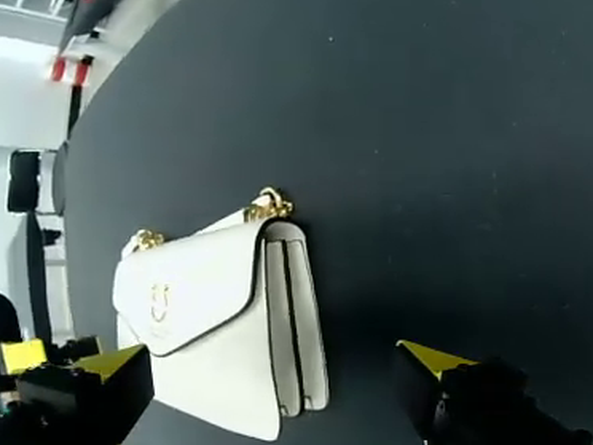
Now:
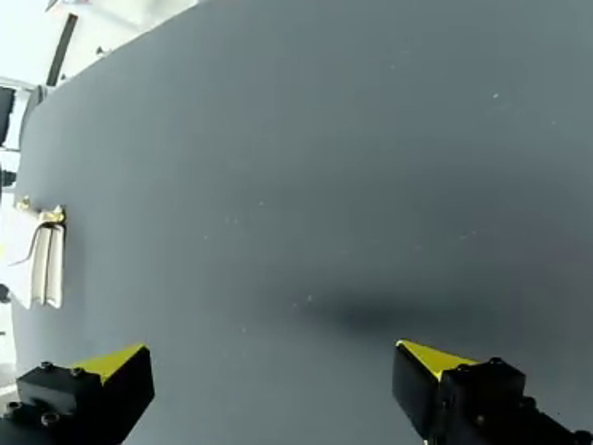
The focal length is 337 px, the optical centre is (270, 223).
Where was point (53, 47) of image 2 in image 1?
[65, 112]
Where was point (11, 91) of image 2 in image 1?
[35, 154]
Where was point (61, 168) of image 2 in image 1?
[129, 138]
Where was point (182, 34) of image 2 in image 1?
out of view
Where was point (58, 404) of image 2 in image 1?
on the gripper
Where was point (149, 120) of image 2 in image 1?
[260, 6]
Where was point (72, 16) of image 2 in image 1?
[76, 86]
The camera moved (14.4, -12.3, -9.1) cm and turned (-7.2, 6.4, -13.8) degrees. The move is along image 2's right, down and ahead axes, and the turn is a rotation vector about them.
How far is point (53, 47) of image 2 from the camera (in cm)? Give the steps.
In image 1: (65, 112)
Lens distortion: too large to triangulate
Depth ≈ 248.4 cm
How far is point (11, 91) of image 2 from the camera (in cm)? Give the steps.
In image 1: (35, 154)
Lens distortion: too large to triangulate
Depth ≈ 128.1 cm
